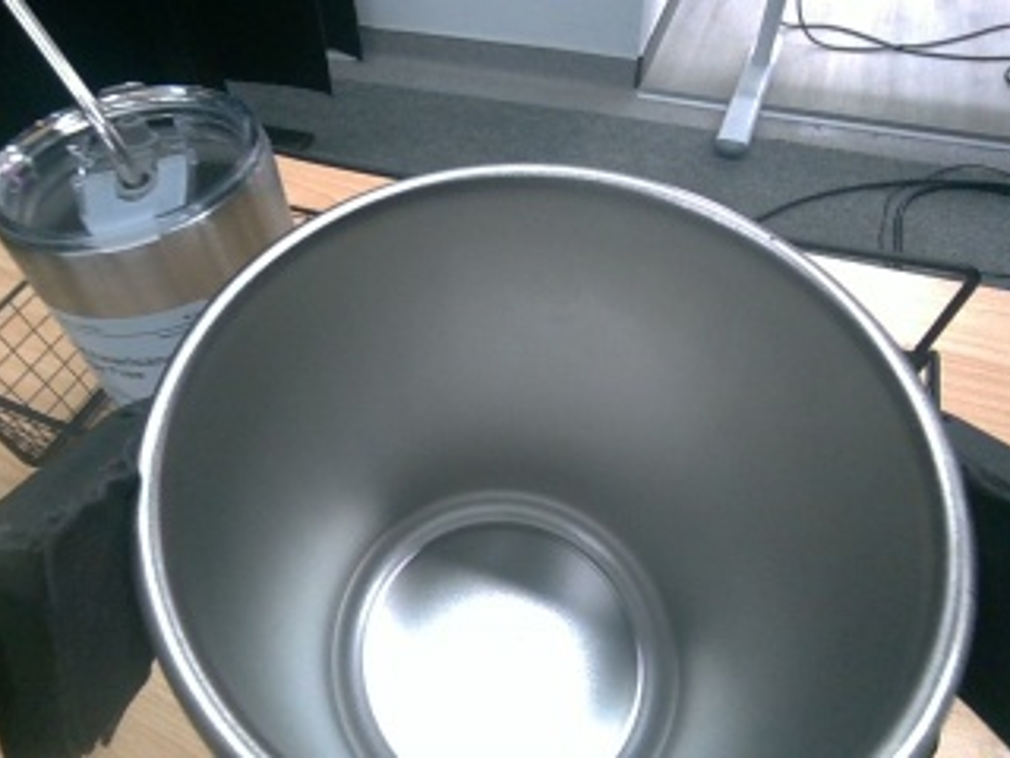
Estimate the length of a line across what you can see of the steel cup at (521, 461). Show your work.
True size ≈ 8.2 cm
Opposite edges: (140, 461), (951, 461)
Size in pixels = 951 - 140 = 811 px
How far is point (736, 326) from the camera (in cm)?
8.7
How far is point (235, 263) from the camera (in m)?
0.212
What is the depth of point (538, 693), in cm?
10.0
